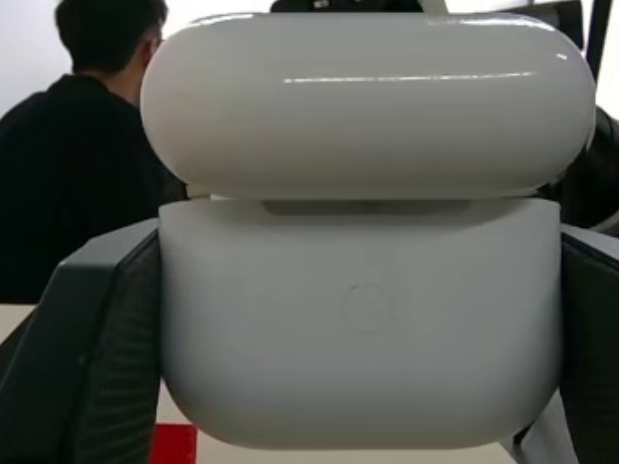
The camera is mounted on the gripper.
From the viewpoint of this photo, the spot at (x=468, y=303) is 9 centimetres away.
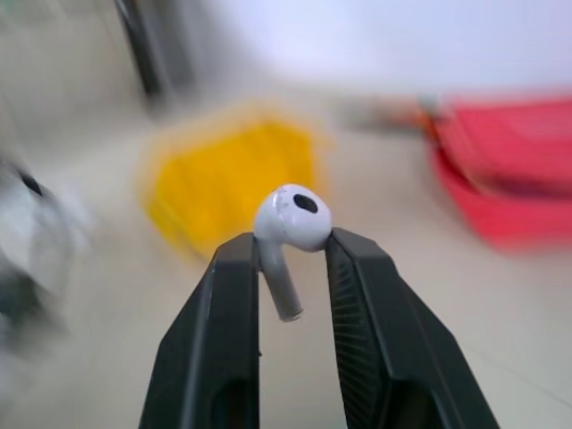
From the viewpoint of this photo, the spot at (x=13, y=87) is 88 centimetres away.
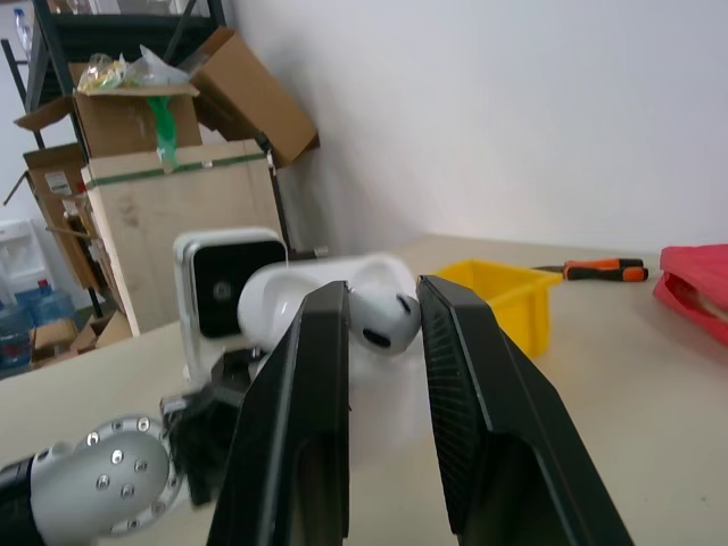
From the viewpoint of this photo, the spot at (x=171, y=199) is 96 centimetres away.
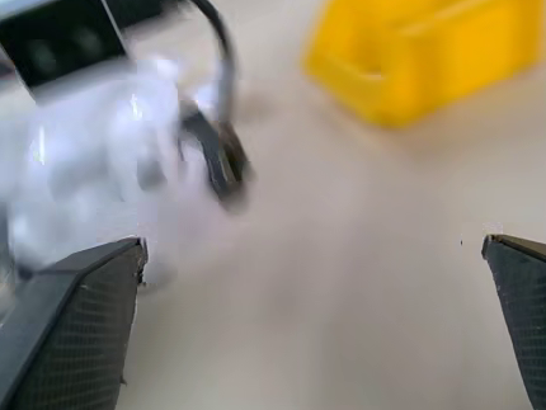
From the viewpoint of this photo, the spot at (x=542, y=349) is 8 centimetres away.
